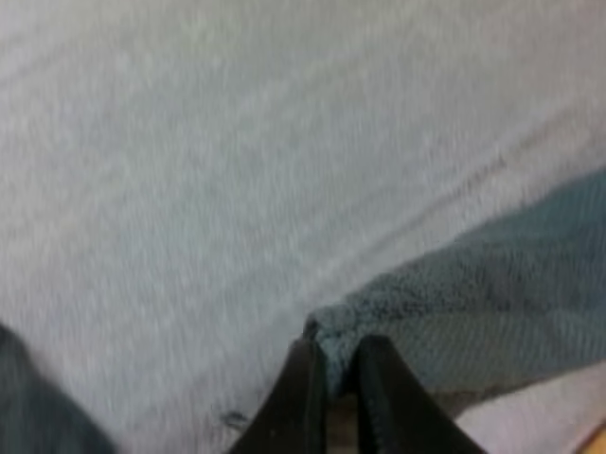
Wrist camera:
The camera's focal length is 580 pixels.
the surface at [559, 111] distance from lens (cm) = 52.8
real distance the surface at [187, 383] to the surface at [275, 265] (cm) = 10.9
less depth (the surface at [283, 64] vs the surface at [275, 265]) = surface at [275, 265]
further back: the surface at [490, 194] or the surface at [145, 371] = surface at [490, 194]
